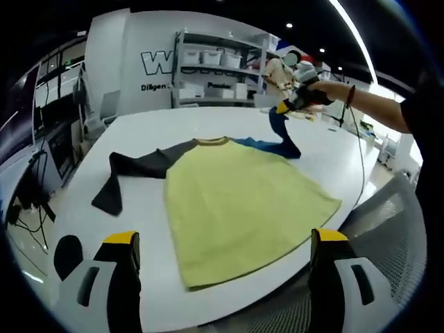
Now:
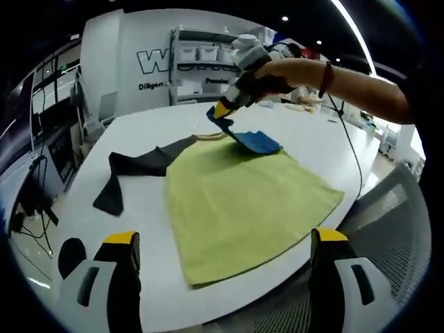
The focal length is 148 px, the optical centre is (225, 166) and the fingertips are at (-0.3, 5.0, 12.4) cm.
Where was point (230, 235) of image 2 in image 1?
[229, 238]
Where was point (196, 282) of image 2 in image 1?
[194, 285]
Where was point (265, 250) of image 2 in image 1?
[263, 254]
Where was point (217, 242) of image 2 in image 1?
[216, 245]
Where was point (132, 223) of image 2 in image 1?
[130, 223]
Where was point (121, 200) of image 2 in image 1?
[120, 200]
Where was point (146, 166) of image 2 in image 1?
[146, 168]
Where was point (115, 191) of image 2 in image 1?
[114, 191]
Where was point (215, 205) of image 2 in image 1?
[214, 208]
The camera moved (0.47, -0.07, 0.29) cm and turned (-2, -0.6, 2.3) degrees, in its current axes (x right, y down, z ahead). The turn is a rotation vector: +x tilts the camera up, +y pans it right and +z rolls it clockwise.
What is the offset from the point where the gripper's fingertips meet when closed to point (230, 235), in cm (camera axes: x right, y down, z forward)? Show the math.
Match in image 1: (229, 238)
Lens distortion: small
Without the rotation = (229, 238) rotated by (2, 0.6, -2.3) degrees = (233, 232)
Parallax in x = 233 - 230 = 3 px, too small to triangulate
Estimated depth ≈ 20.1 cm
Right of the camera ≈ 0.8 cm
Down from the camera ≈ 10.2 cm
From the fingertips = (right, down, depth) - fingertips = (0.8, 10.2, 20.1) - (-0.3, 5.0, 12.4) = (1.1, 5.2, 7.7) cm
Between the fingers? no
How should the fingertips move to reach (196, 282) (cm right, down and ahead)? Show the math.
Match in image 1: (194, 285)
Lens distortion: too large to triangulate
Estimated depth ≈ 13.7 cm
Right of the camera ≈ -3.5 cm
Down from the camera ≈ 14.3 cm
From the fingertips = (right, down, depth) - fingertips = (-3.5, 14.3, 13.7) - (-0.3, 5.0, 12.4) = (-3.2, 9.3, 1.3) cm
Between the fingers? no
